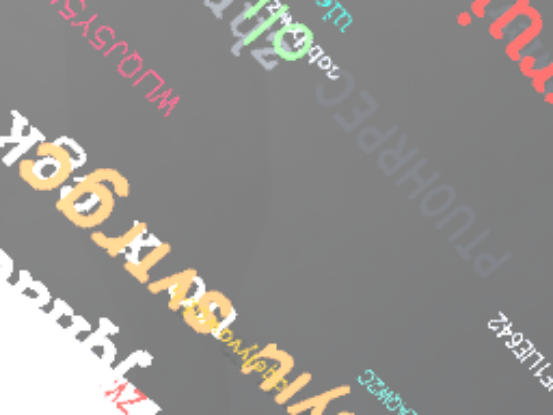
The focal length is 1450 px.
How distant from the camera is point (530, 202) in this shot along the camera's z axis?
0.639m

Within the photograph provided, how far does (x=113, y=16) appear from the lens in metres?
0.564

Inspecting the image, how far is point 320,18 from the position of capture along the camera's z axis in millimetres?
581

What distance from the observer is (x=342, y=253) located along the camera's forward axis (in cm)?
63.1
